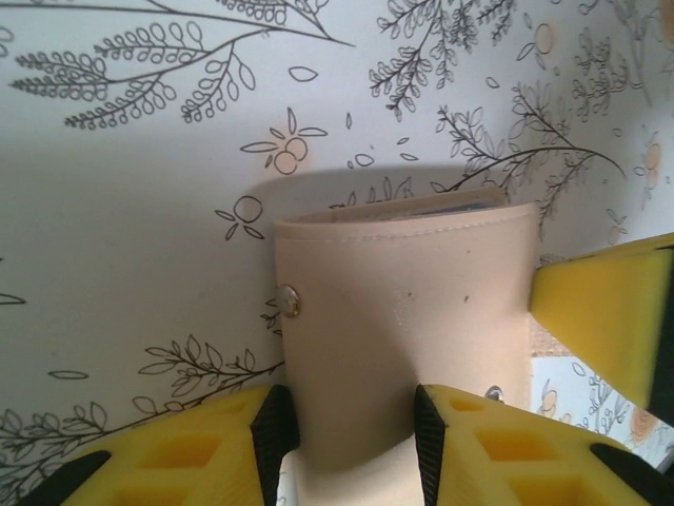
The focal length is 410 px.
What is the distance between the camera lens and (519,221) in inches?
4.10

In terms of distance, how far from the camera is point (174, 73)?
0.239 feet

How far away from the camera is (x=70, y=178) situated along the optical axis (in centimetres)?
6.7

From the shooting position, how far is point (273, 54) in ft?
0.269

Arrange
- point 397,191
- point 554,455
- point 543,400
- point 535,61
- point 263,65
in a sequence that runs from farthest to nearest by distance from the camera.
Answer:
point 543,400, point 535,61, point 397,191, point 263,65, point 554,455

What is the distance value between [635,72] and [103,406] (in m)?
0.206

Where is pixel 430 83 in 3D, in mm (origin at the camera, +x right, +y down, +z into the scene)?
(23, -44, 105)

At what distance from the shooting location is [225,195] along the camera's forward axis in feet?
0.267

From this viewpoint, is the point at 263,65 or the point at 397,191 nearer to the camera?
the point at 263,65

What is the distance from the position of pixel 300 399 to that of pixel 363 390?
15mm

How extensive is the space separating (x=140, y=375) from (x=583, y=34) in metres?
0.166

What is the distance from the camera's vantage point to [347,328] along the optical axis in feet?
0.279

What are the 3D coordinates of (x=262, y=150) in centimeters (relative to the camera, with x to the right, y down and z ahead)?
(-1.6, -2.1, 8.4)

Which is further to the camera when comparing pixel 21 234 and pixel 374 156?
pixel 374 156

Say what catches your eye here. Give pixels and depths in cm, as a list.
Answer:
- card holder (405,286): 8.7 cm

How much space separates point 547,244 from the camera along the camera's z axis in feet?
0.475

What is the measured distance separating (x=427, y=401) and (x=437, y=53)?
84mm

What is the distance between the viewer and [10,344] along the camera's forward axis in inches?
2.61
